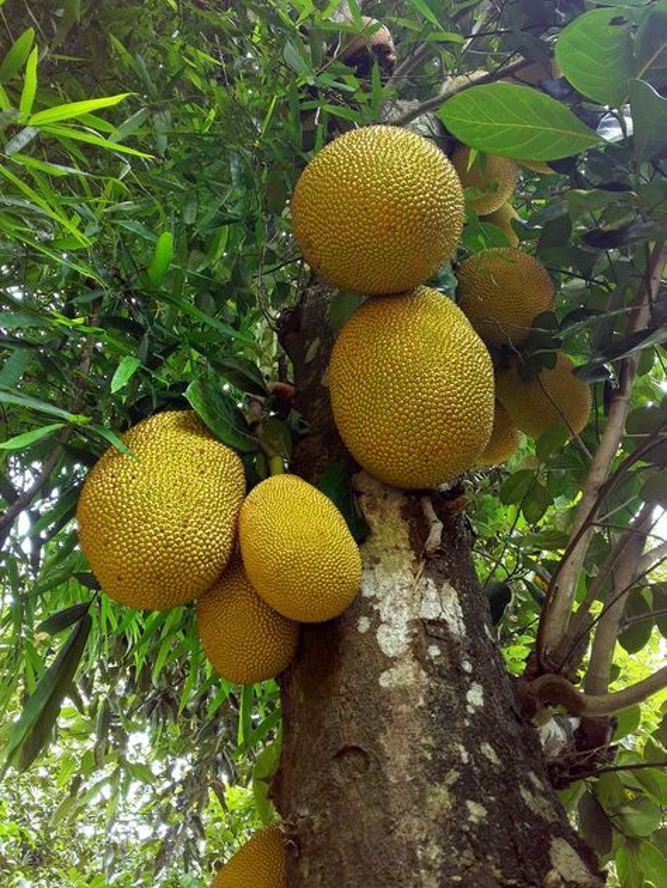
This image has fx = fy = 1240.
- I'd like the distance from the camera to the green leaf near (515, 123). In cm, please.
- 123.5 centimeters
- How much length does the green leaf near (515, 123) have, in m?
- 0.160 meters
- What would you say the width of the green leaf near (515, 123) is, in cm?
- 7.1 centimeters
